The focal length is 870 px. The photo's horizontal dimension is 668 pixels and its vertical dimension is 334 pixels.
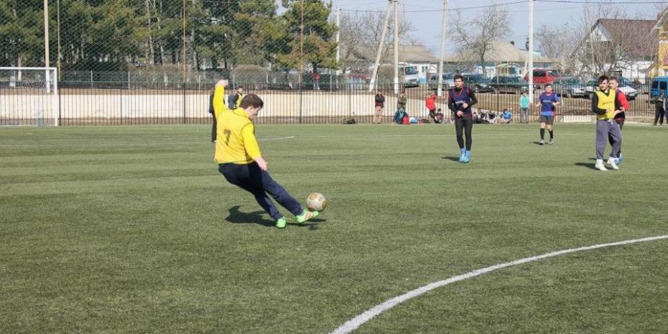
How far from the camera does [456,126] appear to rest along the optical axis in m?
18.1

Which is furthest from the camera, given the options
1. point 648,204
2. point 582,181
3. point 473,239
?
point 582,181

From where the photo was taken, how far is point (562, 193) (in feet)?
42.3

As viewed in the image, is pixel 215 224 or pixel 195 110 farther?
pixel 195 110

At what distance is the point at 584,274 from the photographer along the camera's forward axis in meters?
7.52

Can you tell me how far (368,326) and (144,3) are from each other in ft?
157

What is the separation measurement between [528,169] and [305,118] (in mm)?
26974

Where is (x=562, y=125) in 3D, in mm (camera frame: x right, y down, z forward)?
(9882, -1800, 37469)

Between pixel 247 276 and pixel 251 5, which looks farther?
pixel 251 5

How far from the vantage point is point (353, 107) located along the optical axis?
45.8m

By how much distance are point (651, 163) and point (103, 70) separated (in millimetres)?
34157

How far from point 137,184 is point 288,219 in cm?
415

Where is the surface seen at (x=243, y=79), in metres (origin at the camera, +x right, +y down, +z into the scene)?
(-5.32, -5.17, 51.16)

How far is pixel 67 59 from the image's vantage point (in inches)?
1779

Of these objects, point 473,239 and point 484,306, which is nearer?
point 484,306

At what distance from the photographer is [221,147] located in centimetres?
936

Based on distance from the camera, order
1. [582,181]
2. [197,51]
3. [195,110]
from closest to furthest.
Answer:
[582,181] < [195,110] < [197,51]

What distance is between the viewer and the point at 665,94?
1563 inches

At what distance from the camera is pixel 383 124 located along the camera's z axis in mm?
37625

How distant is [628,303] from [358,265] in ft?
7.87

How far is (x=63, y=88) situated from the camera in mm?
41406

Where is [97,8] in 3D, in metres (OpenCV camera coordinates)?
(-12.67, -8.46, 46.44)

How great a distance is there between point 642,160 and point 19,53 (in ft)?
115
